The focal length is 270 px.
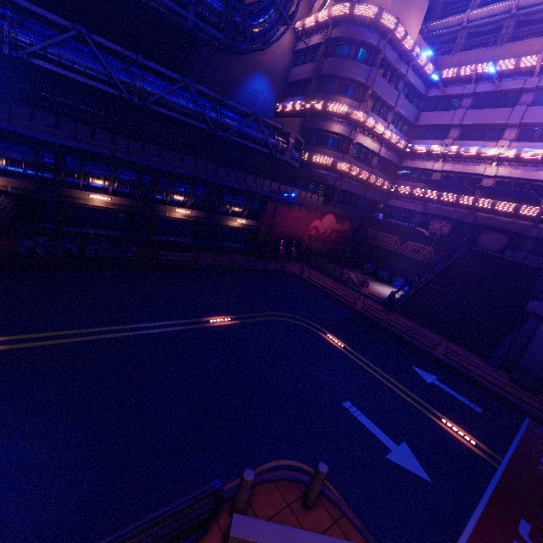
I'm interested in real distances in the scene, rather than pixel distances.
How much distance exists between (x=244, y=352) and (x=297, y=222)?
1828 centimetres

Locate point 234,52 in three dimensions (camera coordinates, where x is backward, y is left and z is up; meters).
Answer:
(-20.66, 2.81, 16.69)

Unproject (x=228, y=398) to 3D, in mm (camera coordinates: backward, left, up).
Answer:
(-8117, 1281, -3792)

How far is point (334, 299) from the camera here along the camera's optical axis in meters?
19.4

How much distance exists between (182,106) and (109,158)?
5.21 meters

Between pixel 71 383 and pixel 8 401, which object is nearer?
pixel 8 401

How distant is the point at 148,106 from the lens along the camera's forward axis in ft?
49.6

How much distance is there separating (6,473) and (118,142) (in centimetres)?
1636

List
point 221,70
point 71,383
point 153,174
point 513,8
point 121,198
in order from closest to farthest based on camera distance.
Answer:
point 71,383, point 121,198, point 153,174, point 221,70, point 513,8

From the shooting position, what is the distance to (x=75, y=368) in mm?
7695

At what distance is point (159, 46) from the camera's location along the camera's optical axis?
31766 mm

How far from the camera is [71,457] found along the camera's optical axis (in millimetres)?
5535

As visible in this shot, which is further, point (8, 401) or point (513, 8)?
point (513, 8)

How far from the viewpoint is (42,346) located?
8156 mm

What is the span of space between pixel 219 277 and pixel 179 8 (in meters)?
16.8

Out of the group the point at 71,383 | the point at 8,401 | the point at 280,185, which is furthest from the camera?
the point at 280,185

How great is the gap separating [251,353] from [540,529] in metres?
8.95

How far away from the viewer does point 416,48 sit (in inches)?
1053

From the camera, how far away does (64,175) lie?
1536 centimetres

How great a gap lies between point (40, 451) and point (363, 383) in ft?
32.1

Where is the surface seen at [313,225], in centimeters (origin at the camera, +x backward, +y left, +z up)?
(-2806, -434, 478)

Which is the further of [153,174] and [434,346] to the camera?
[153,174]

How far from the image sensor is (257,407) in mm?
8062
